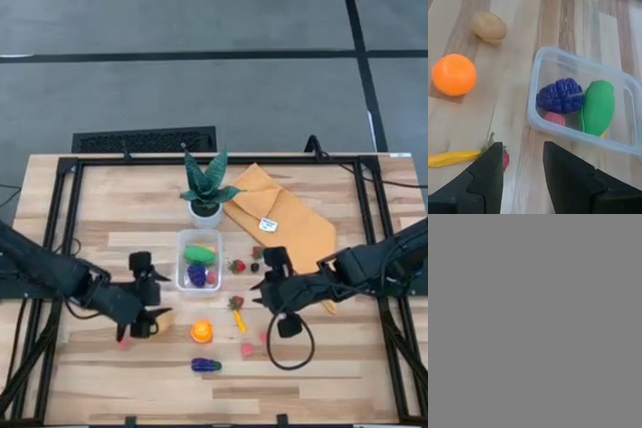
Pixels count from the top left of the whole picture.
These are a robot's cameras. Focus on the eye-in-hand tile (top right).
the tan potato located at column 488, row 26 L/R of the fingertips - left
the tan potato located at column 488, row 26 forward offset from fingertips along the gripper's axis - 0.239 m
in-hand camera vertical offset from the tool axis to the tan potato located at column 488, row 26 - 0.064 m up
